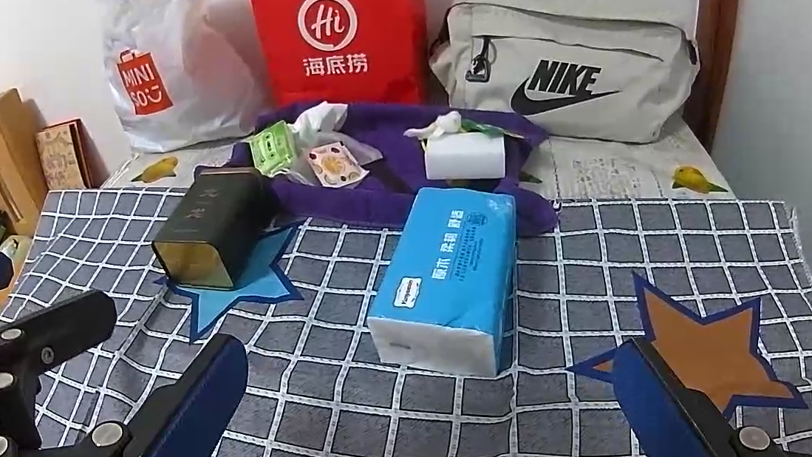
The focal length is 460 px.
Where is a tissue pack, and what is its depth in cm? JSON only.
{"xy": [439, 303], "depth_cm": 30.3}
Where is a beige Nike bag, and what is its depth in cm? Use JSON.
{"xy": [583, 66], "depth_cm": 54.2}
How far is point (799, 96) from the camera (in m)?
0.445
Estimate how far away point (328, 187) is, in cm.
45.4
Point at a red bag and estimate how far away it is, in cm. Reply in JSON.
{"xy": [337, 3], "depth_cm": 55.2}
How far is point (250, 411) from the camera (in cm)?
29.7
